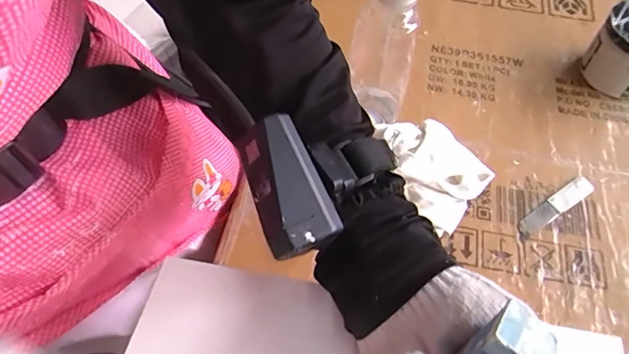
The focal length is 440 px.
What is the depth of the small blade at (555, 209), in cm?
42.6
